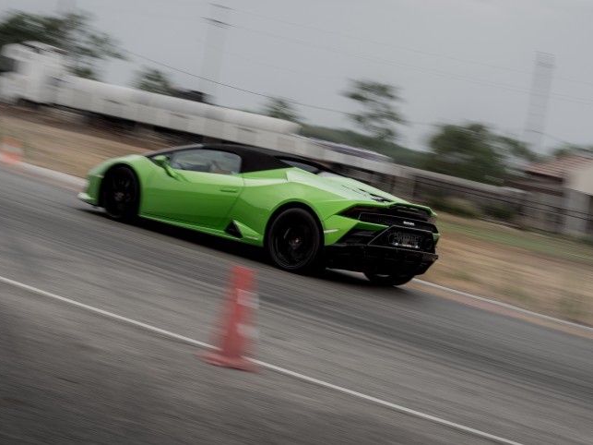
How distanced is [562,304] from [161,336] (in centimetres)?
758

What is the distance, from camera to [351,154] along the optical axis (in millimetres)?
34403

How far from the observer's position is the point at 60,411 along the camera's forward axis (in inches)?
168

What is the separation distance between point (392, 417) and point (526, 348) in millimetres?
3629

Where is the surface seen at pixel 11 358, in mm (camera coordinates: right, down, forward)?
(-1605, 766, 4898)

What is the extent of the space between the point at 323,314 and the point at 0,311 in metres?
3.04

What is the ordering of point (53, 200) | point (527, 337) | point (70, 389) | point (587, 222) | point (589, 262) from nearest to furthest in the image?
point (70, 389), point (527, 337), point (53, 200), point (589, 262), point (587, 222)

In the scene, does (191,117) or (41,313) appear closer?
(41,313)

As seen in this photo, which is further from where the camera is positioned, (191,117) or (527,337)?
(191,117)

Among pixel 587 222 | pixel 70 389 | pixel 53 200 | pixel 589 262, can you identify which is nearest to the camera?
pixel 70 389

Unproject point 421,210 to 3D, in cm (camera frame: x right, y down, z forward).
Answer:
(146, -13, 1022)

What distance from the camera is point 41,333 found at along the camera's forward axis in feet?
18.0

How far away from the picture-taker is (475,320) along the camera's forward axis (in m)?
9.53

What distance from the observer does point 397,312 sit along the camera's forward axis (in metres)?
8.92

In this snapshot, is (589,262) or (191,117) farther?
(191,117)

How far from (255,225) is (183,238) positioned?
1438 mm

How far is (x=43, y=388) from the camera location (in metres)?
4.53

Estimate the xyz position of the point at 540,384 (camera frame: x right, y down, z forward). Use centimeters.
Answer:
(190, 126, 686)

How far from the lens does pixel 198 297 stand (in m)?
7.48

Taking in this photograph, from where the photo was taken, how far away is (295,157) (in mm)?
10698

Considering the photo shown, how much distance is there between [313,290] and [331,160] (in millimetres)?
24818

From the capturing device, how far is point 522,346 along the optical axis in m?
8.46

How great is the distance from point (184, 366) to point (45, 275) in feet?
7.67
